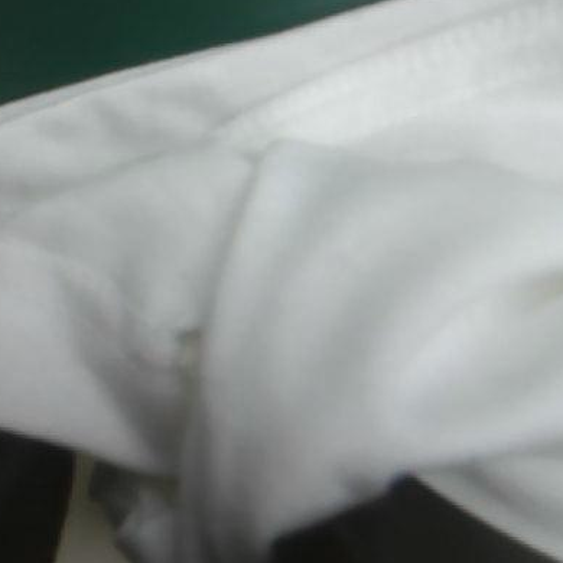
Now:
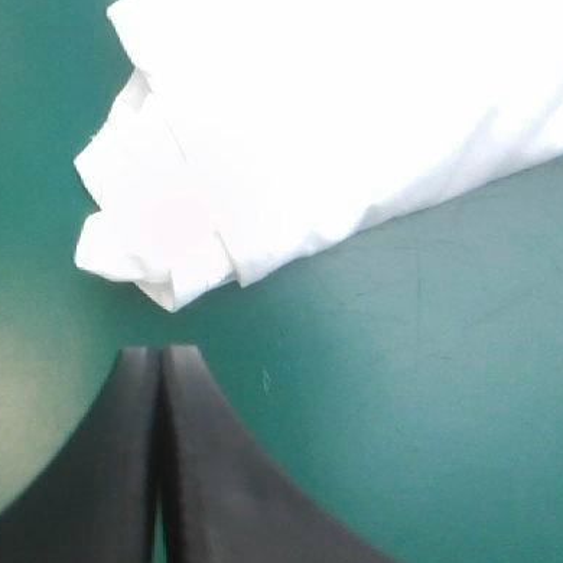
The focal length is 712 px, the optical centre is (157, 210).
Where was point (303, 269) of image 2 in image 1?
out of view
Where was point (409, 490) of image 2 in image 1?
out of view
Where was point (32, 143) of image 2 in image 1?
out of view
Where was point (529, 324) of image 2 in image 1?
out of view
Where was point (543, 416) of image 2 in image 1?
out of view
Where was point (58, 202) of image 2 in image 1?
out of view
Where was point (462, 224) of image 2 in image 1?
out of view
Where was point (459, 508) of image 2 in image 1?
out of view
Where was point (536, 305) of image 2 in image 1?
out of view
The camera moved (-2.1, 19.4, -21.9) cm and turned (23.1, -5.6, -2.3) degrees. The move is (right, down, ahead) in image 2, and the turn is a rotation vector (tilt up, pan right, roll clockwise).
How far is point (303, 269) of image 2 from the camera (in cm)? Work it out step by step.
Match in image 1: out of view, so can't triangulate
Depth by eye ≈ 30.7 cm
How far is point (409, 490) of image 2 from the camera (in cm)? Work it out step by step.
Match in image 1: out of view, so can't triangulate
Depth by eye ≈ 29.2 cm
